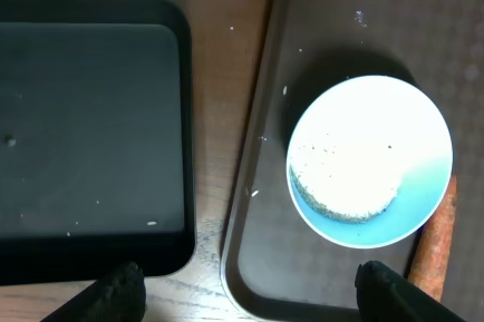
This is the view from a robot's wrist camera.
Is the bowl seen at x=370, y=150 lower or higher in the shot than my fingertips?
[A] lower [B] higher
[B] higher
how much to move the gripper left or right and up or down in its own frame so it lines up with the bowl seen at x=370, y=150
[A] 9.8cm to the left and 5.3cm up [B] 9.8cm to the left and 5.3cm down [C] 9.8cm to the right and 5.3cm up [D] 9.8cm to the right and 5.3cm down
[D] 9.8cm to the right and 5.3cm down
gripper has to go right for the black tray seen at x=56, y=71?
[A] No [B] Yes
[A] No
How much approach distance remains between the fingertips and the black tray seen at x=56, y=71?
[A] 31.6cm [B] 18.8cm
[B] 18.8cm
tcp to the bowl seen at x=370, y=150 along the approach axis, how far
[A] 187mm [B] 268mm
[A] 187mm
